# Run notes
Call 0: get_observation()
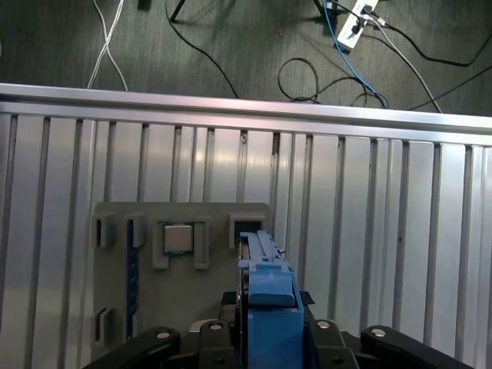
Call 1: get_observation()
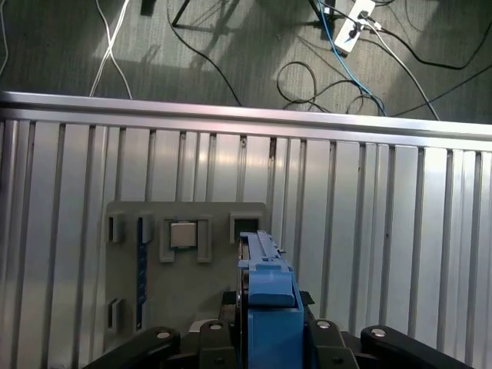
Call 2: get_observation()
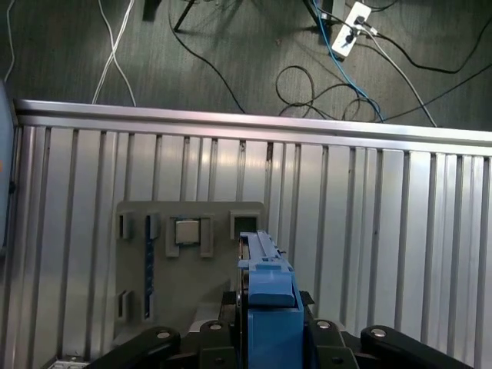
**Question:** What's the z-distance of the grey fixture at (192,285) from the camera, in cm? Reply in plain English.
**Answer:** It's roughly 42.3 centimeters from the lens.

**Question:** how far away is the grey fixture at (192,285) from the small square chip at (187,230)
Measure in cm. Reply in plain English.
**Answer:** Roughly 7.7 centimeters in a straight line.

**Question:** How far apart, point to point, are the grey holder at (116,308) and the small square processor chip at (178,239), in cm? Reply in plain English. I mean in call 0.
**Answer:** Straight line: 11.1 centimeters.

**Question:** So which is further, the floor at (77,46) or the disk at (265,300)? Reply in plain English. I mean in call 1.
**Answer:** Looks like the floor.

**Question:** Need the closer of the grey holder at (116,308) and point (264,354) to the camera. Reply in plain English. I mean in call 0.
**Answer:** Point (264,354), I think.

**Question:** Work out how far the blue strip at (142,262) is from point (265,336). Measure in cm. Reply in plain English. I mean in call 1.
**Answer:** Close to 29.7 centimeters.

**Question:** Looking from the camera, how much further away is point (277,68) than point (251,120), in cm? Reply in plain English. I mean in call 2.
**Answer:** Something like 85.9 centimeters.

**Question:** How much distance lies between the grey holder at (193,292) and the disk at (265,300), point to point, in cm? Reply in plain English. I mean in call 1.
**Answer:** About 29.3 centimeters, straight-line.

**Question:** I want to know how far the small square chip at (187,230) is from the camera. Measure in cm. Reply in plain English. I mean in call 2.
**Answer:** Depth: 41.5 centimeters.

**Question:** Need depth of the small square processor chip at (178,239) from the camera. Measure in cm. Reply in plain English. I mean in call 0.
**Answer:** 34.7 centimeters or so.

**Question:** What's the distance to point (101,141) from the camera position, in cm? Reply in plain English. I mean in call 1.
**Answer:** I'd estimate 40.1 centimeters.

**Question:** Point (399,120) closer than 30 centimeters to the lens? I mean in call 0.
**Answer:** No.

